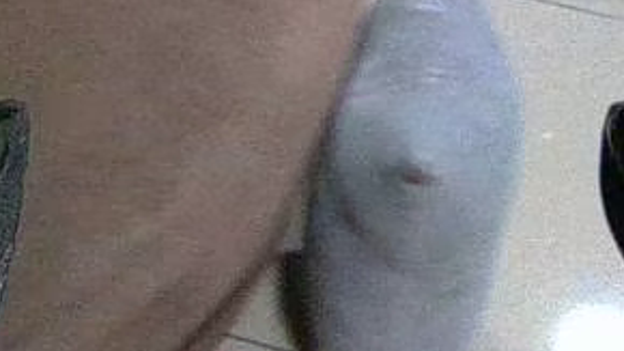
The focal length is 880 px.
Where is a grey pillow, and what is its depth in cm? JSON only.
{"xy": [412, 192], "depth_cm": 53.0}
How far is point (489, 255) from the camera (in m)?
0.63
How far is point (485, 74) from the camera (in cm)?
60.1
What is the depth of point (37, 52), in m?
0.53
